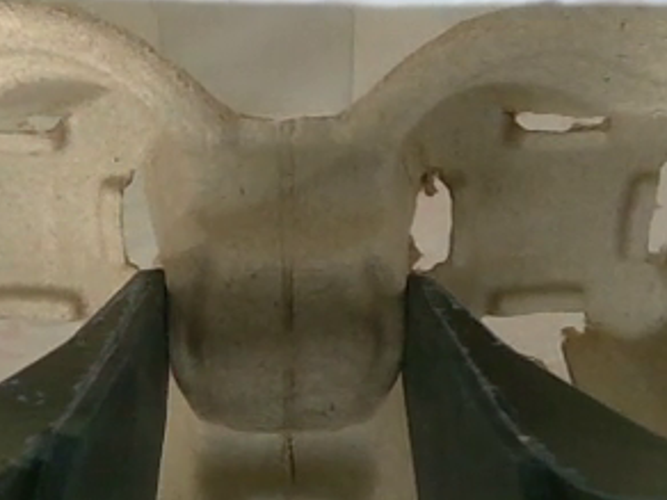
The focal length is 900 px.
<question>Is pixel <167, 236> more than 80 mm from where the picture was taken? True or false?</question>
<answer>True</answer>
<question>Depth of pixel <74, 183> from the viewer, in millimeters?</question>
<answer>Around 162 mm</answer>
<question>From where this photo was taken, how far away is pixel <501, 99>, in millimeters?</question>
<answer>Around 130 mm</answer>
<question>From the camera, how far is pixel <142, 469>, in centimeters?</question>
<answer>Around 12.0 cm</answer>
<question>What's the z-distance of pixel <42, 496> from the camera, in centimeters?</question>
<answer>Around 7.4 cm</answer>
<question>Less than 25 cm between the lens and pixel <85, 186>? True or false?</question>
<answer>True</answer>
